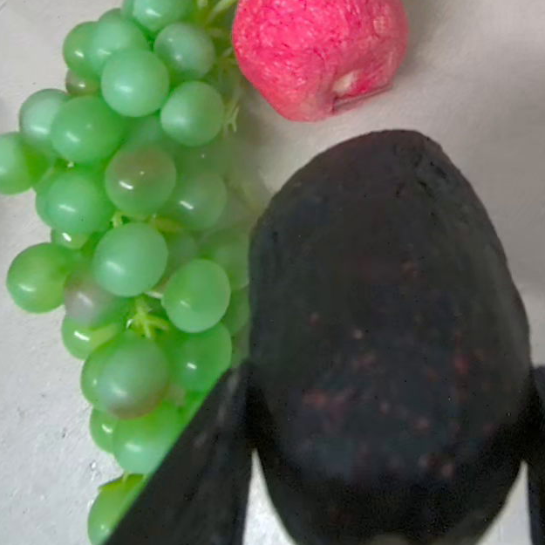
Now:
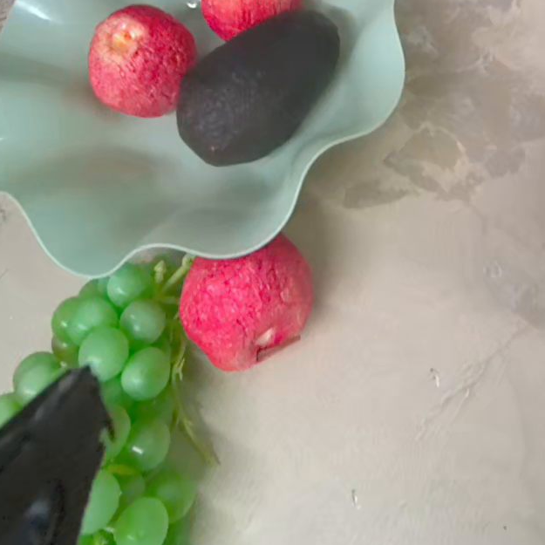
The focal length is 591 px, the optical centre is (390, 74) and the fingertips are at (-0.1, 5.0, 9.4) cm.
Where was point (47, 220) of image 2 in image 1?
out of view
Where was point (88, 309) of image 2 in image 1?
[110, 33]
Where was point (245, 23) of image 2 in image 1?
out of view
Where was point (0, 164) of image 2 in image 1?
out of view
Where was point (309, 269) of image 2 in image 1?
[401, 5]
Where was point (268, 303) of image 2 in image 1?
[356, 31]
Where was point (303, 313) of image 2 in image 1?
[395, 57]
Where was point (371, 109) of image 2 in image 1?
out of view
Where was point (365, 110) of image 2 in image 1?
out of view
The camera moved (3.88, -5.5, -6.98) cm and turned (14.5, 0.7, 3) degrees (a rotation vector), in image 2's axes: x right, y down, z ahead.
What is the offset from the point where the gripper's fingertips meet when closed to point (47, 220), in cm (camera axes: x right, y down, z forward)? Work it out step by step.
Same point in image 1: out of view, so can't triangulate
Depth by eye ≈ 25.8 cm
Right of the camera ≈ -15.0 cm
Down from the camera ≈ 6.0 cm
Offset = (right, down, depth) - fingertips = (-15.0, 6.0, 25.8) - (-0.1, 5.0, 9.4) = (-14.9, 1.0, 16.4) cm
Between the fingers? no
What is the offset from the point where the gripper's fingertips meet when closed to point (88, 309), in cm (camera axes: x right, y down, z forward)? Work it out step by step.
Same point in image 1: (110, 33)
Lens distortion: small, but non-square pixels can throw off triangulation
Depth by eye ≈ 24.8 cm
Right of the camera ≈ -12.7 cm
Down from the camera ≈ 9.3 cm
Offset = (right, down, depth) - fingertips = (-12.7, 9.3, 24.8) - (-0.1, 5.0, 9.4) = (-12.6, 4.3, 15.4) cm
Between the fingers? no
